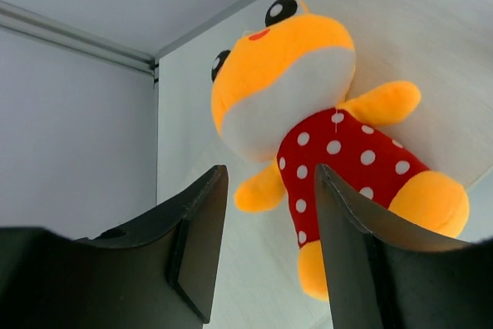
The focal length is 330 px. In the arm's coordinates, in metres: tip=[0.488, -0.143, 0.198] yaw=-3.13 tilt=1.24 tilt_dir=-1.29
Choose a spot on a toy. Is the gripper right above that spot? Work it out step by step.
Toy: pixel (281, 109)
Where the gripper would land: (366, 191)
Gap right in the image ≈ -0.017 m
Gap up in the image ≈ 0.044 m
Image right, in the arm's axes = (cos(yaw), sin(yaw)) = (cos(-3.13), sin(-3.13)) = (-1.000, -0.012)
Image up, in the arm's axes = (-sin(yaw), cos(yaw)) = (0.012, -1.000)
Move = gap right × image right + gap up × image up = -0.017 × (-1.000, -0.012) + 0.044 × (0.012, -1.000) = (0.018, -0.044) m
Goal = tip + move = (0.488, -0.143) + (0.018, -0.044) = (0.506, -0.187) m
Length of the move = √(0.018² + (-0.044)²) = 0.048 m
Lined up (within 0.02 m)? 0.048 ≥ 0.02, so no
